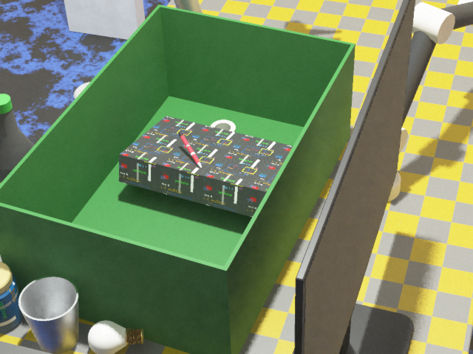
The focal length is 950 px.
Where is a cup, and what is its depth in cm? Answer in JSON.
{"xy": [51, 304], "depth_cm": 151.2}
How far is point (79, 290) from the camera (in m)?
1.493
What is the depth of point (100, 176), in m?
1.776
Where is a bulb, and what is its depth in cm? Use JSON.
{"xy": [112, 337], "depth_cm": 145.6}
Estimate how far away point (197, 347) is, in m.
1.466
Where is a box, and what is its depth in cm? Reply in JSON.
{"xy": [220, 158], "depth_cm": 170.4}
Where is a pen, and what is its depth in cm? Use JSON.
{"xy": [190, 149], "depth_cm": 168.5}
